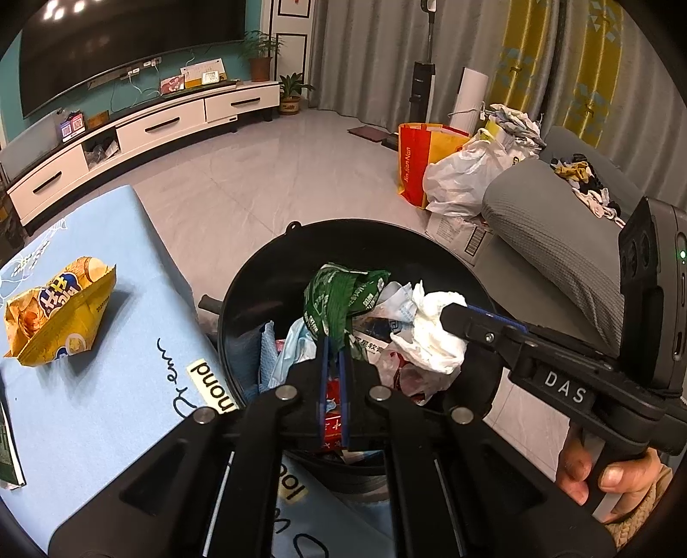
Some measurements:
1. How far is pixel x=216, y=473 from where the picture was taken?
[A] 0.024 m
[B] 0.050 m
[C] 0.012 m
[B]
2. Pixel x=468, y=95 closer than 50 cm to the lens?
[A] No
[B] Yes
[A]
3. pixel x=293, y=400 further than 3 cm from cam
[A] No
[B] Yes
[B]
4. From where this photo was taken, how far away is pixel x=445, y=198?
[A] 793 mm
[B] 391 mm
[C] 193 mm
[A]
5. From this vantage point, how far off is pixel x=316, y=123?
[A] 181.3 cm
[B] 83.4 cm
[A]
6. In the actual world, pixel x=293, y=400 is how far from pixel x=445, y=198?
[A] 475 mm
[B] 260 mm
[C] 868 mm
[C]
